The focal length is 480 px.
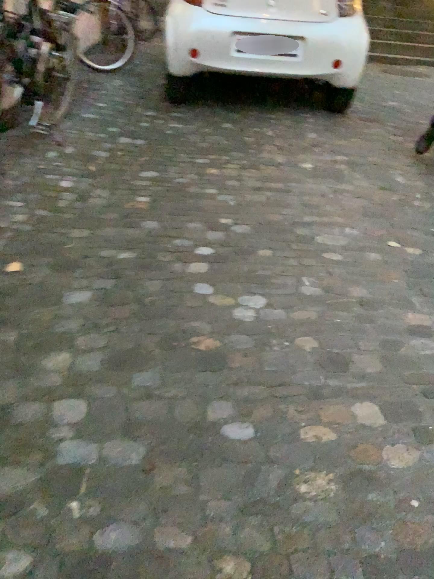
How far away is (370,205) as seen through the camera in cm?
276

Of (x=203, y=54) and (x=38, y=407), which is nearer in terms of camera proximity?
(x=38, y=407)

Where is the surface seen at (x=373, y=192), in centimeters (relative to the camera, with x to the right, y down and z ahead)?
(96, -56, 293)

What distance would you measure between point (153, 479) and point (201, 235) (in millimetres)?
1334

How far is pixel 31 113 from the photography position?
11.2ft

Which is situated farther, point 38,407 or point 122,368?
point 122,368

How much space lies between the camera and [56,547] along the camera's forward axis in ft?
3.57

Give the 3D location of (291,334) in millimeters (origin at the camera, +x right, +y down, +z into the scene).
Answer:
(276, 188, 1753)

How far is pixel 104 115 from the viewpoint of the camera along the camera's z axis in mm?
3961

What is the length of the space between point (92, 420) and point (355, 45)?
3662 millimetres

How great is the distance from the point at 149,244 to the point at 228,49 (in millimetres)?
2342

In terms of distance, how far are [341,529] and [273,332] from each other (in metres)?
0.73

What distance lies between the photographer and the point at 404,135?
4012mm

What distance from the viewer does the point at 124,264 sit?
6.86 ft

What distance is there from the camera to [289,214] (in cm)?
259

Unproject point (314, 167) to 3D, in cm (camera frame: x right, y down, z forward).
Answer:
(66, -78, 322)

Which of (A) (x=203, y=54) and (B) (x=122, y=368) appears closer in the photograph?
(B) (x=122, y=368)

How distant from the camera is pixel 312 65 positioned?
387 centimetres

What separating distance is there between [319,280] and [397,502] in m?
1.01

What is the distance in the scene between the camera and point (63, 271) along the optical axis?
2025 mm

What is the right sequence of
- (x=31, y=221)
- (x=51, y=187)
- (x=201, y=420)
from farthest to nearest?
1. (x=51, y=187)
2. (x=31, y=221)
3. (x=201, y=420)

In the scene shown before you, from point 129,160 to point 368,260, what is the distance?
172 centimetres

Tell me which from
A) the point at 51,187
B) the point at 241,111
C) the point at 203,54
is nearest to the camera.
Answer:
the point at 51,187
